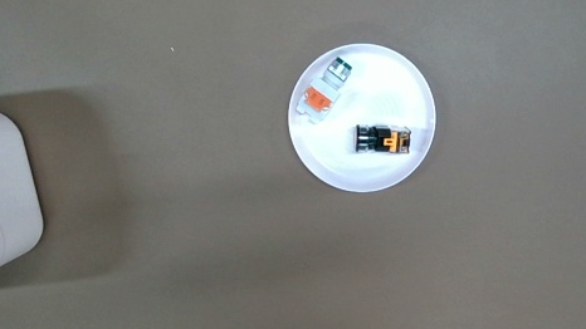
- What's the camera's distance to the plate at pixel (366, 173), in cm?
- 63.5 cm, roughly.
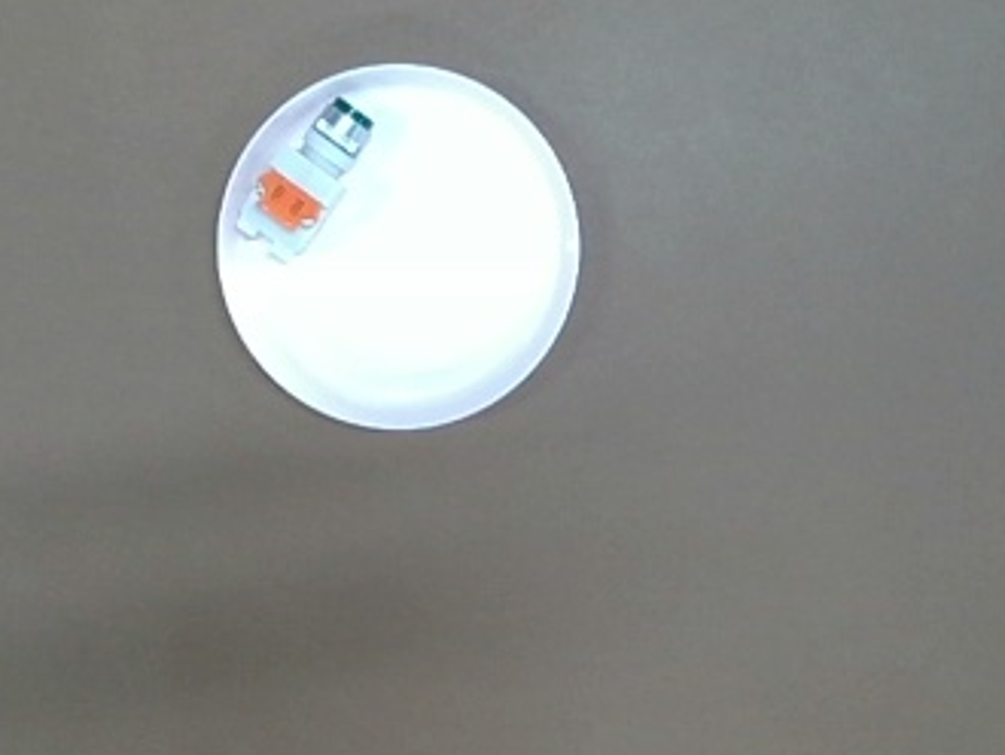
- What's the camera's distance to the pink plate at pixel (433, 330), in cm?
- 61.9 cm, roughly.
